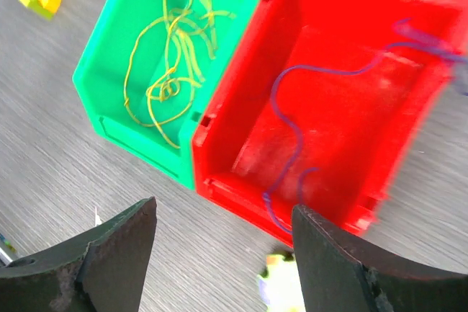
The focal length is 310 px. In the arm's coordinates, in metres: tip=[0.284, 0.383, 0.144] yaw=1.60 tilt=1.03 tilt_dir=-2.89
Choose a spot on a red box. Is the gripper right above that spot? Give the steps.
Red box: at (353, 122)
Going straight down, the gripper lands at: (263, 209)
Offset right in the picture ≈ 0.065 m
Offset up in the picture ≈ 0.070 m
Picture right, in the arm's axes = (cos(yaw), sin(yaw)) = (cos(1.60), sin(1.60)) = (-0.029, 1.000)
Picture up, in the arm's axes = (-sin(yaw), cos(yaw)) = (-1.000, -0.029)
Move = offset right × picture right + offset up × picture up = 0.065 × (-0.029, 1.000) + 0.070 × (-1.000, -0.029) = (-0.072, 0.063) m
Goal = tip + move = (0.284, 0.383) + (-0.072, 0.063) = (0.212, 0.446) m
Distance to move = √((-0.072)² + 0.063²) = 0.096 m
Lined up (within 0.02 m)? 0.096 ≥ 0.02, so no
